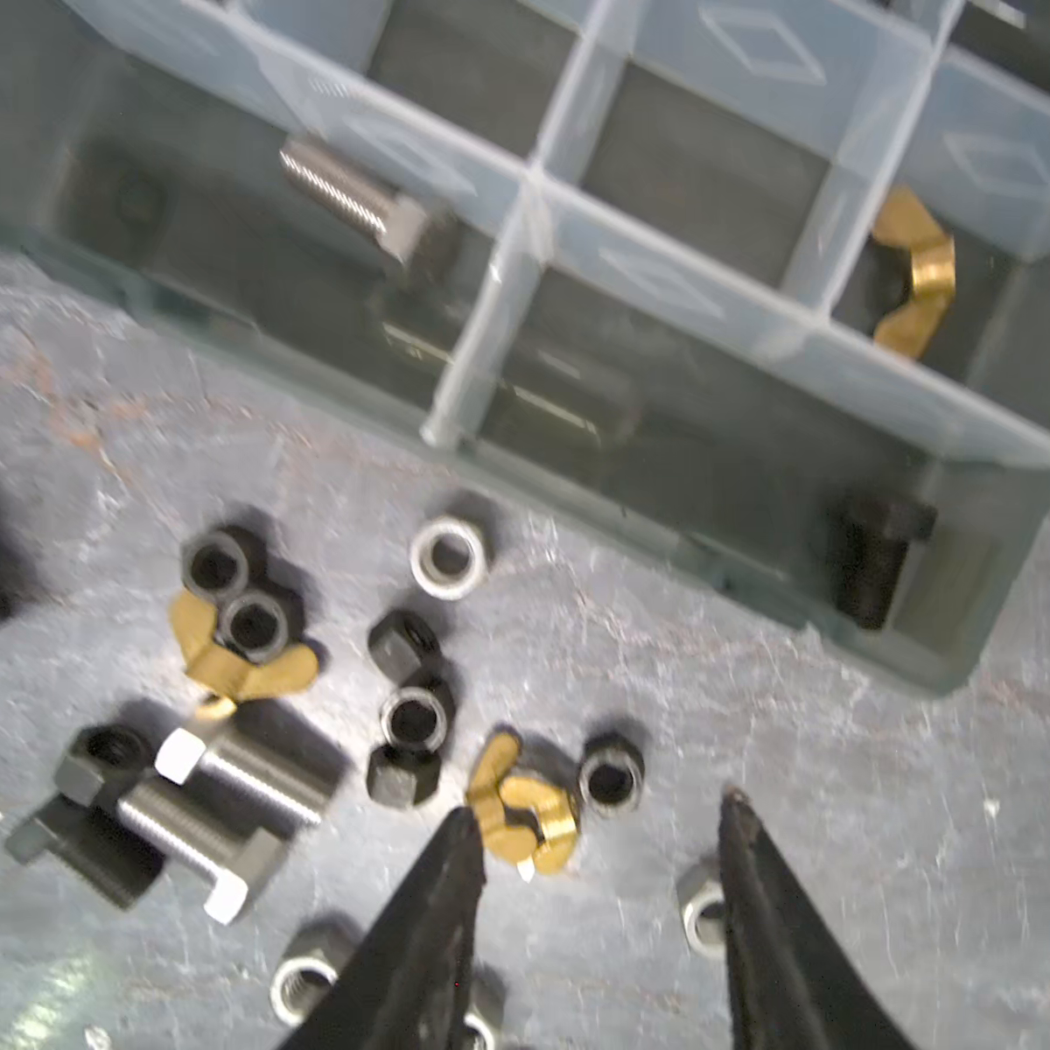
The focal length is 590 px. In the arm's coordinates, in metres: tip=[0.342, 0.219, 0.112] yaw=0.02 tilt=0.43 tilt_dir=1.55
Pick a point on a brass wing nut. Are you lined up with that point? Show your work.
Brass wing nut: pixel (556, 820)
Where the gripper would land: (590, 662)
Offset right in the picture ≈ -0.011 m
Offset up in the picture ≈ -0.045 m
Picture right, in the arm's axes = (cos(yaw), sin(yaw)) = (cos(0.02), sin(0.02)) = (1.000, 0.020)
Picture up, in the arm's axes = (-sin(yaw), cos(yaw)) = (-0.020, 1.000)
Move = offset right · picture right + offset up · picture up = -0.011 · (1.000, 0.020) + (-0.045) · (-0.020, 1.000) = (-0.010, -0.045) m
New position = tip + move = (0.342, 0.219) + (-0.010, -0.045) = (0.332, 0.174) m
Length of the move = √((-0.010)² + (-0.045)²) = 0.046 m
Lined up (within 0.02 m)? 0.046 ≥ 0.02, so no
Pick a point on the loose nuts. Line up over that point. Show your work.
Loose nuts: pixel (447, 557)
Where the gripper would land: (590, 662)
Offset right in the picture ≈ -0.047 m
Offset up in the picture ≈ 0.033 m
Picture right, in the arm's axes = (cos(yaw), sin(yaw)) = (cos(0.02), sin(0.02)) = (1.000, 0.020)
Picture up, in the arm's axes = (-sin(yaw), cos(yaw)) = (-0.020, 1.000)
Move = offset right · picture right + offset up · picture up = -0.047 · (1.000, 0.020) + 0.033 · (-0.020, 1.000) = (-0.048, 0.032) m
New position = tip + move = (0.342, 0.219) + (-0.048, 0.032) = (0.294, 0.251) m
Length of the move = √((-0.048)² + 0.032²) = 0.058 m
Lined up already (within 0.02 m)? 0.058 ≥ 0.02, so no
